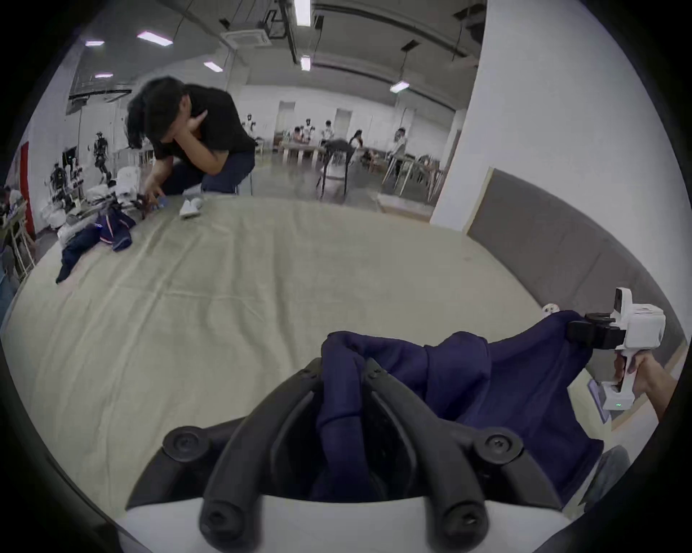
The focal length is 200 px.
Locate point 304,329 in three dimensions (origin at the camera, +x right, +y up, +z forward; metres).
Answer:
(-0.061, -0.077, 0.291)

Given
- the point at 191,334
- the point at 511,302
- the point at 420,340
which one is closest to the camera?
the point at 191,334

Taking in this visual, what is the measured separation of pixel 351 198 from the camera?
2800 mm

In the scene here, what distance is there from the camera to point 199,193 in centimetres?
65.9

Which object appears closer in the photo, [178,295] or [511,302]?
[178,295]

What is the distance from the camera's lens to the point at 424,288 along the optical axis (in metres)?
0.444

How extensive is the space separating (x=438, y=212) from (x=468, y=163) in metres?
0.421

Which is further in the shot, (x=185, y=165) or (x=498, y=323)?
(x=185, y=165)

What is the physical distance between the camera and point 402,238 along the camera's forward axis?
0.649 metres

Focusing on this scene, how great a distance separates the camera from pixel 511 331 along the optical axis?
38.6 cm

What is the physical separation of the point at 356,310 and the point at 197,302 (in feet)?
0.884

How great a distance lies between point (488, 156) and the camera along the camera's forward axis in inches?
33.02

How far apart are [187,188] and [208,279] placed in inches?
28.59

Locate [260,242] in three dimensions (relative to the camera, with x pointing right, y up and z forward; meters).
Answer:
(-0.202, 0.083, 0.450)

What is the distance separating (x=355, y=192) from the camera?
315.9cm

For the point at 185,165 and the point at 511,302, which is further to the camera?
the point at 185,165

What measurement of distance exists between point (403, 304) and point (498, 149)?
108.9cm

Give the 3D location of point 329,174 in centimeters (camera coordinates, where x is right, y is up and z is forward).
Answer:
(-23.3, 144.4, 262.8)

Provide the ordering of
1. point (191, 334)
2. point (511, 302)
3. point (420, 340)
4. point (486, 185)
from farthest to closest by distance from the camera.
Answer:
point (486, 185) → point (511, 302) → point (420, 340) → point (191, 334)

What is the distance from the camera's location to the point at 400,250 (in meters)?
0.569

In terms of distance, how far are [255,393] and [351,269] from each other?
30.9 centimetres

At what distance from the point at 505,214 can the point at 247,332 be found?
1.016 m

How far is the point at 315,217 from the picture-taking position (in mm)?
628
